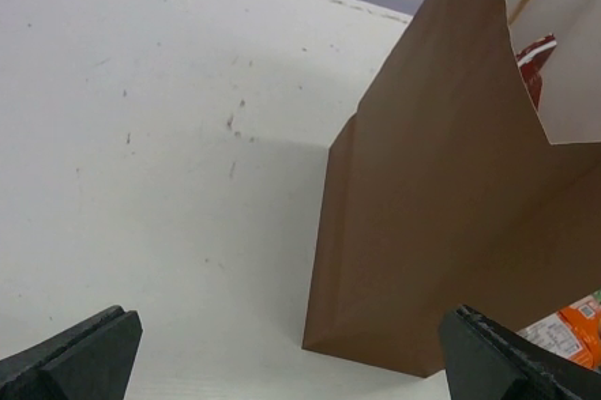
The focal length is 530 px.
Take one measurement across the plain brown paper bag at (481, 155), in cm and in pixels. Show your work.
Actual size ≈ 20.9 cm
Opposite edges: (413, 20), (559, 308)
Size in pixels = √((559 - 413)² + (308 - 20)²) = 323 px
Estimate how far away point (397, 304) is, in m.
0.331
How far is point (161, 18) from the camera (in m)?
0.520
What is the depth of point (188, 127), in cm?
47.4
